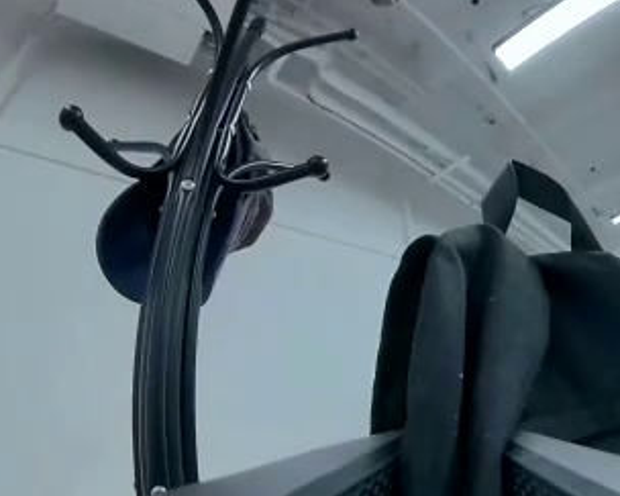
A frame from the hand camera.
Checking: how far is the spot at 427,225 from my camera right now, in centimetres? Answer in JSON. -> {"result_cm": 248.5}
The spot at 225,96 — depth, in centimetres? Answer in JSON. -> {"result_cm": 36.8}
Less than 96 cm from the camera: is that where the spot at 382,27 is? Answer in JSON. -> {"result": false}
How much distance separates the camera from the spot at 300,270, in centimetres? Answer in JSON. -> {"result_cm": 174.0}
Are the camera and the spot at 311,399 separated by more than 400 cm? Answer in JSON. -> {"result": false}
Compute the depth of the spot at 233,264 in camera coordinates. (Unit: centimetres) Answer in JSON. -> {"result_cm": 157.8}
